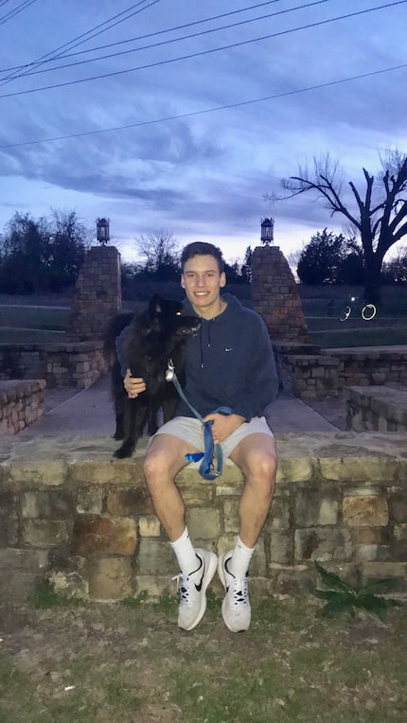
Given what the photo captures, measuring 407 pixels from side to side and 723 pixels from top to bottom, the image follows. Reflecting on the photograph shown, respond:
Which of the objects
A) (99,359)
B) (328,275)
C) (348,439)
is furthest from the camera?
(328,275)

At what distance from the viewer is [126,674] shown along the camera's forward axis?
6.40 ft

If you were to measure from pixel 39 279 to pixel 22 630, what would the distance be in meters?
23.7

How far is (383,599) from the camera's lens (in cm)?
237

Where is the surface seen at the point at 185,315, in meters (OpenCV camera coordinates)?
(-0.09, -0.23, 2.57)

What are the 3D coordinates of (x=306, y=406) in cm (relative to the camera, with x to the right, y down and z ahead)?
(169, 74, 852)

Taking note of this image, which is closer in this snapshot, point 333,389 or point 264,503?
point 264,503

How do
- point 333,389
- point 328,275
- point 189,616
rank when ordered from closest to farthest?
point 189,616, point 333,389, point 328,275

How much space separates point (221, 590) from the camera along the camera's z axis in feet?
8.18

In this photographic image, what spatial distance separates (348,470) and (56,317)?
55.2 feet

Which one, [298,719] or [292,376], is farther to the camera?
[292,376]

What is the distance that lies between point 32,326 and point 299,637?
1598cm

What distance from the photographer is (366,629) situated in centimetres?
222

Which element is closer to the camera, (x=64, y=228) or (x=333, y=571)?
(x=333, y=571)

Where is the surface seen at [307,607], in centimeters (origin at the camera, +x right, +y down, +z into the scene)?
(48, 114, 241)

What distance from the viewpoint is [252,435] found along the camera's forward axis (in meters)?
2.40

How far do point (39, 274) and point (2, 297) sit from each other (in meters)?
2.44

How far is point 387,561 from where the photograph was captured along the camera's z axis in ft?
8.13

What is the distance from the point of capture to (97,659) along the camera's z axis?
2.04 metres

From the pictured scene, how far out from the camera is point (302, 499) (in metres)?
2.47

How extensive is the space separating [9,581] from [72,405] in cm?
609

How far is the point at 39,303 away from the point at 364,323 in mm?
13143

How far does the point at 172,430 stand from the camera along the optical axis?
8.11ft
